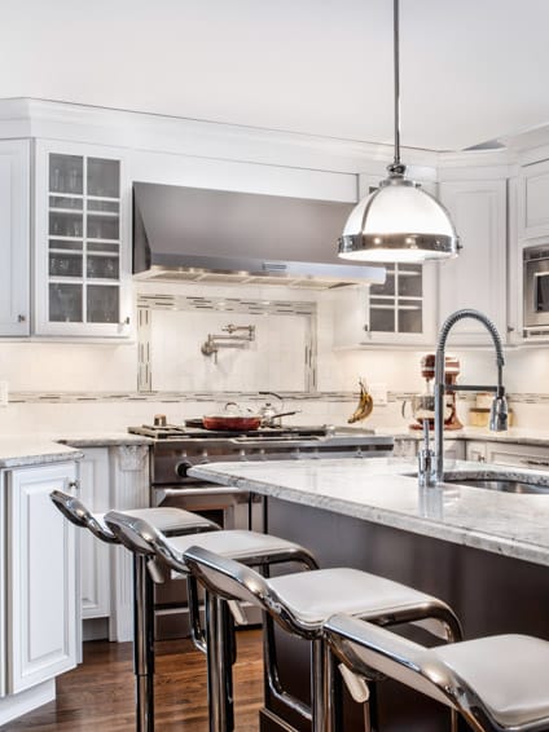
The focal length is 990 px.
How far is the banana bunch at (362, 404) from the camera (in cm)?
565.2
